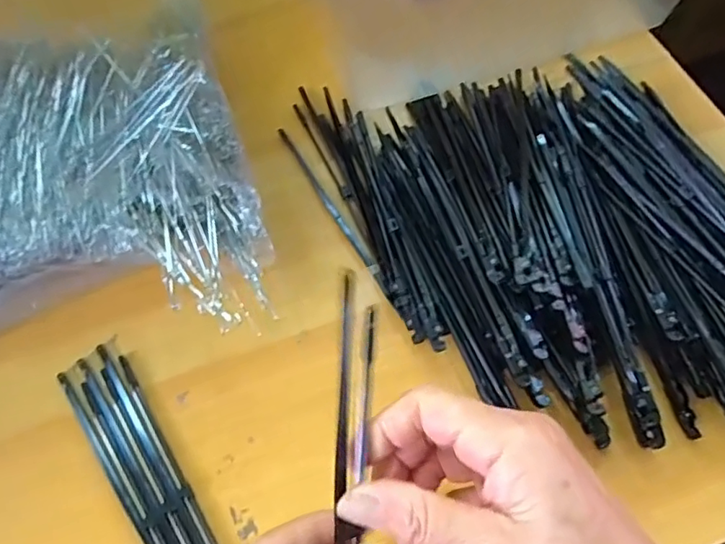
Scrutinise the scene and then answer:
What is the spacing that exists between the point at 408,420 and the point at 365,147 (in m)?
0.221

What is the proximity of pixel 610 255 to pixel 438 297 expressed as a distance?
4.14 inches

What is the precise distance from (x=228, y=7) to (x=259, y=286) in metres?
0.272

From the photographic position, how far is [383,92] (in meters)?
0.410

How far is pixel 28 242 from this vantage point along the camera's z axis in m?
0.317

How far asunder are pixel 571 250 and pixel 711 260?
0.251 ft

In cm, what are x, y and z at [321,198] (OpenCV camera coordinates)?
(-2.8, -5.0, 38.0)

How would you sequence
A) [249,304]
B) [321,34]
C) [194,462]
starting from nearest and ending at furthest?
1. [194,462]
2. [249,304]
3. [321,34]

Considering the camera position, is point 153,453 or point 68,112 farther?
point 68,112

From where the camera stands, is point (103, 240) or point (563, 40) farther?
point (563, 40)

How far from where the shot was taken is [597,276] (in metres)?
0.322

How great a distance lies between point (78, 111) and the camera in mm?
365

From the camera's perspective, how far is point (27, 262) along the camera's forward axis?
31.7cm

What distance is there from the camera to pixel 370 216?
14.31 inches

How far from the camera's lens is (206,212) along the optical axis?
346 millimetres

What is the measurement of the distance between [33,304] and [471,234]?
270mm

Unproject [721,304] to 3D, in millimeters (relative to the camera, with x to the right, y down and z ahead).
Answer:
(199, 18, 310)

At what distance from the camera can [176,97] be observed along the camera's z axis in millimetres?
381

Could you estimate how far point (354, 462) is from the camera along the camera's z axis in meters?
0.229

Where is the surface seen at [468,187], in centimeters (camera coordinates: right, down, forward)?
(6.7, -5.3, 35.4)

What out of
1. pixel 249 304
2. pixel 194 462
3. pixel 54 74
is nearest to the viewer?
pixel 194 462

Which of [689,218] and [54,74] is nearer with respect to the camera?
[689,218]

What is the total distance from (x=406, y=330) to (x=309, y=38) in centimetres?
25.2
